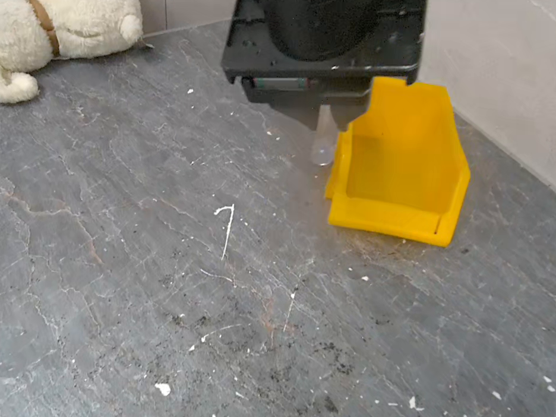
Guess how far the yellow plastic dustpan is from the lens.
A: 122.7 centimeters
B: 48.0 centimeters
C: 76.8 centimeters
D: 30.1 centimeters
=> B
